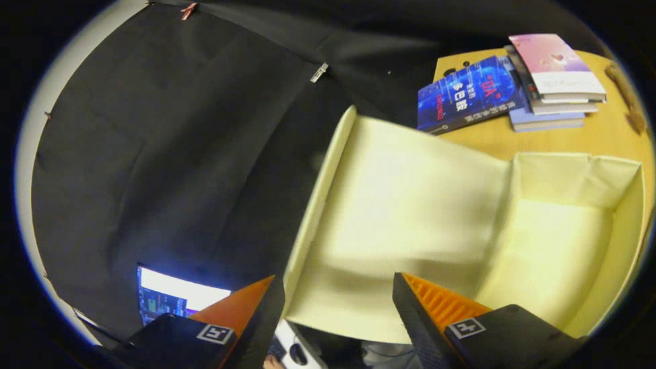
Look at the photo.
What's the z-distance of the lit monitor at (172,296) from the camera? I'd estimate 51.7 centimeters.
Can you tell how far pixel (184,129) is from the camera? The camera is 59.3 centimeters from pixel (184,129).
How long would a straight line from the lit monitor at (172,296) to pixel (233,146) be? 64.2 centimeters or so.
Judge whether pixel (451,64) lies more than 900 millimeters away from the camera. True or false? false
